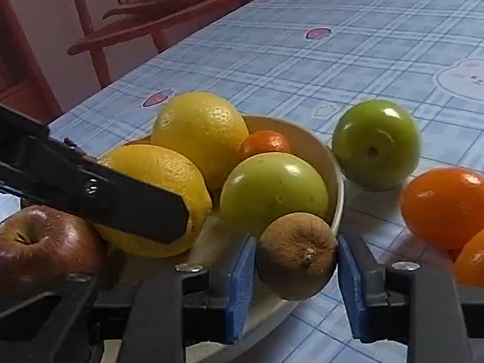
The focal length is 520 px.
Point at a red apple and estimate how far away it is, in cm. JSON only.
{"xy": [33, 246], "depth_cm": 20.5}
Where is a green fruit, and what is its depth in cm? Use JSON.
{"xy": [374, 143], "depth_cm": 24.7}
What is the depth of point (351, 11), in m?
0.518
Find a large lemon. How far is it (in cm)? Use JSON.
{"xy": [163, 168], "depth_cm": 23.8}
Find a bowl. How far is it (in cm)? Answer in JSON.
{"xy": [267, 311], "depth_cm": 18.7}
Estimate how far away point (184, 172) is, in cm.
24.1
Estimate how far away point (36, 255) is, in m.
0.201
